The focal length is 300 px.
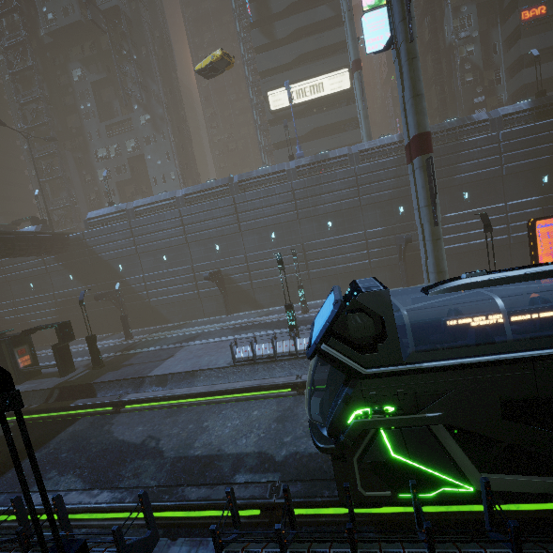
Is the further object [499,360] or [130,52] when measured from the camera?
[130,52]

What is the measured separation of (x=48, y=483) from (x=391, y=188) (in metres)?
30.0

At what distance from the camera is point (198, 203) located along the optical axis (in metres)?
31.5

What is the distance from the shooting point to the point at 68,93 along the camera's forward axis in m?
47.2

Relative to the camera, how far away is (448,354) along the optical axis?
5592 millimetres

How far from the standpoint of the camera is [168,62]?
5031 cm

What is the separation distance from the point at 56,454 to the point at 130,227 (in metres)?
24.5

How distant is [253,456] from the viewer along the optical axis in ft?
34.4

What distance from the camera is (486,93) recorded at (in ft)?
120

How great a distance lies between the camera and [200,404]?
49.4ft

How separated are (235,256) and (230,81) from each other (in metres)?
54.5

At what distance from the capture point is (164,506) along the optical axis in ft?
26.7

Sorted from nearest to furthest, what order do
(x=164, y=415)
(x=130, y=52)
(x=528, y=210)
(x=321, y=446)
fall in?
(x=321, y=446) < (x=164, y=415) < (x=528, y=210) < (x=130, y=52)

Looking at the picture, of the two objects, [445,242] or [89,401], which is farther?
[445,242]

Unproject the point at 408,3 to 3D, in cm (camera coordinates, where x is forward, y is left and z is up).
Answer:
(1435, -618, 1275)

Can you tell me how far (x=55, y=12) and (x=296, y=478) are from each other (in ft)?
207

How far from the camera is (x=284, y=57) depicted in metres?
38.8

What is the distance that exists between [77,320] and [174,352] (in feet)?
70.2

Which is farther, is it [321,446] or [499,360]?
[321,446]

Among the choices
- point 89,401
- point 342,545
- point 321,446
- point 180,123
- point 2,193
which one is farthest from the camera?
point 2,193

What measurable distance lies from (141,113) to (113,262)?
25.9m

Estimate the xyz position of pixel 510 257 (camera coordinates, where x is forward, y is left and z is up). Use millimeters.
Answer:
(27002, -20949, 1662)

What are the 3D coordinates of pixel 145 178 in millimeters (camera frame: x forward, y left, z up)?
(51097, 22031, 16441)
